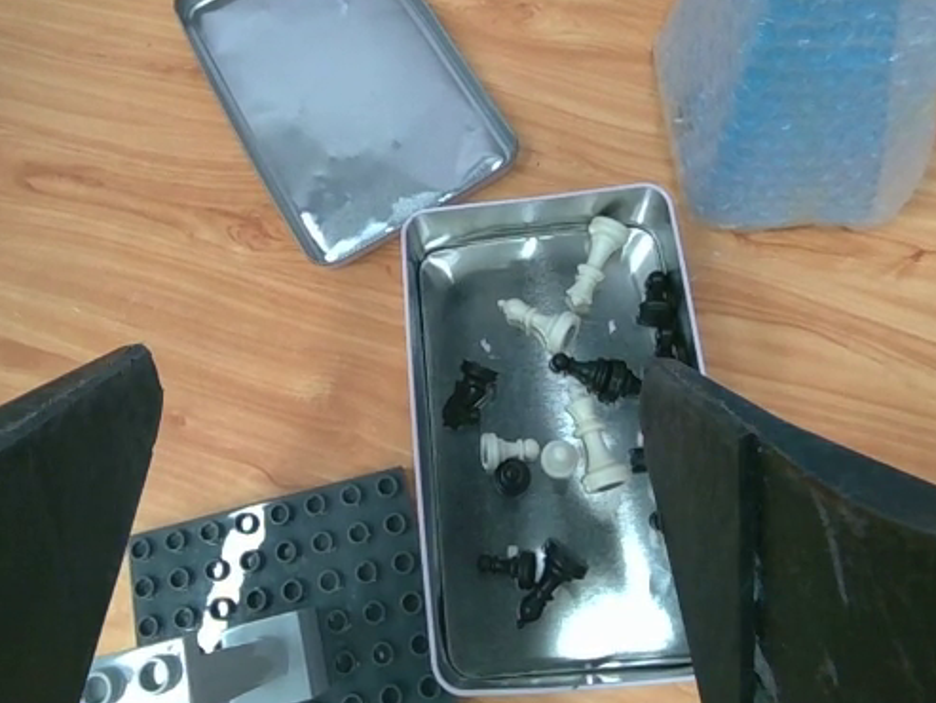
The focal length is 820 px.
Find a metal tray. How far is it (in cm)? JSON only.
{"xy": [367, 122], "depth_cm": 42.4}
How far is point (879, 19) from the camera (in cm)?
26.6
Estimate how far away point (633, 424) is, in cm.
35.5
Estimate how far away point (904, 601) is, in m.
0.065
